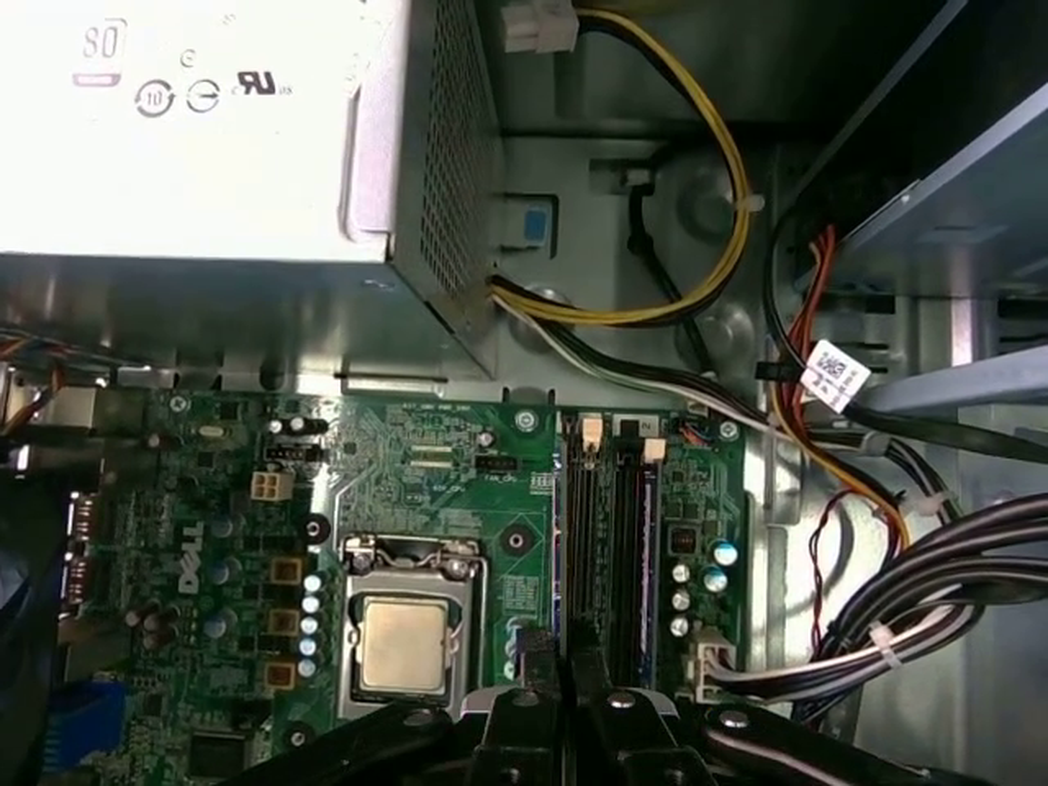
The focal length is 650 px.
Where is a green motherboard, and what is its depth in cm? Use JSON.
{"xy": [311, 560], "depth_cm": 23.6}
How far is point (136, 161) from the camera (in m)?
0.104
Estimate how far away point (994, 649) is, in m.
0.237
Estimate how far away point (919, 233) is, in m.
0.177
